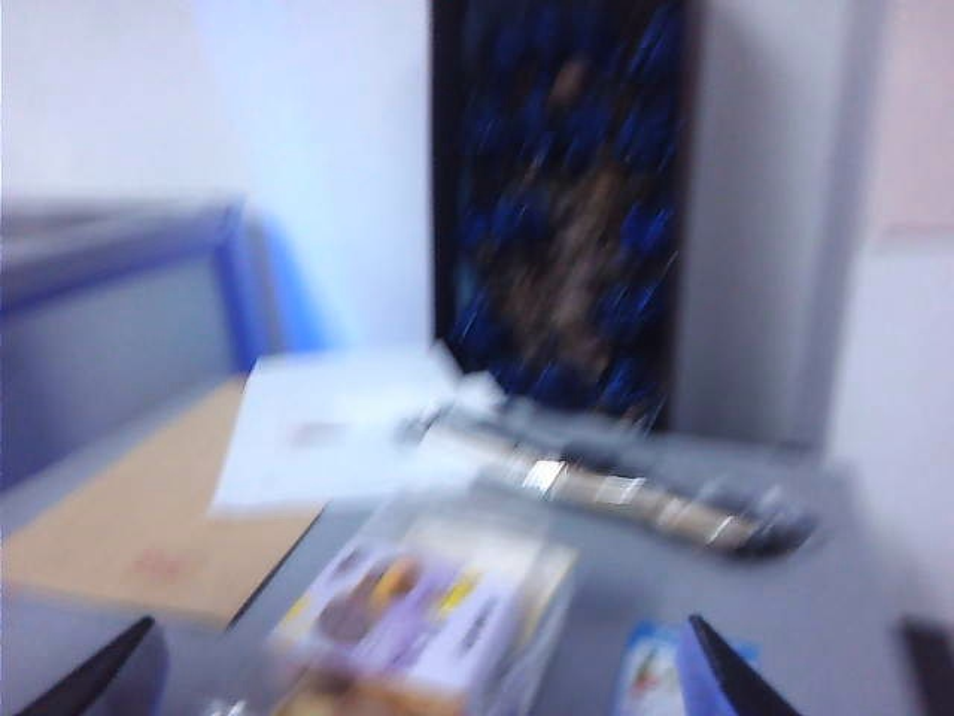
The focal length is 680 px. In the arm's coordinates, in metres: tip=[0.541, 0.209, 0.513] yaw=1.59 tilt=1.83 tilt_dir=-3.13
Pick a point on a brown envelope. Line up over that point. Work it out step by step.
Brown envelope: at (134, 540)
Spot straight below the gripper: below the image
Offset right in the image ≈ -0.166 m
Offset up in the image ≈ 0.205 m
Image right, in the arm's axes = (cos(yaw), sin(yaw)) = (cos(1.59), sin(1.59)) = (-0.019, 1.000)
Image up, in the arm's axes = (-sin(yaw), cos(yaw)) = (-1.000, -0.019)
Move = offset right · image right + offset up · image up = -0.166 · (-0.019, 1.000) + 0.205 · (-1.000, -0.019) = (-0.202, -0.170) m
Target = tip + move = (0.541, 0.209) + (-0.202, -0.170) = (0.339, 0.039) m
Distance to move = √((-0.202)² + (-0.170)²) = 0.264 m
Already lined up (within 0.02 m)? 0.264 ≥ 0.02, so no
